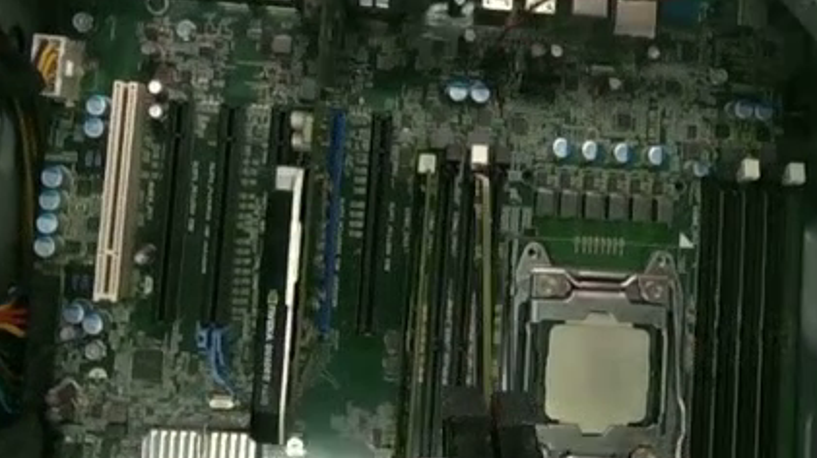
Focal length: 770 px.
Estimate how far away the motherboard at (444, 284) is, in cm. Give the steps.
Physical size ≈ 26.3 cm
Opposite edges: (59, 287), (695, 283)
Apparent size = √((695 − 59)² + (287 − 283)²) = 636 px
Distance = focal length × physical size ÷ apparent size = 770 × 26.3 ÷ 636 = 31.8 cm
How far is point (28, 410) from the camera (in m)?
0.279
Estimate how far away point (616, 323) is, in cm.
32.0
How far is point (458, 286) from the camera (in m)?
0.319
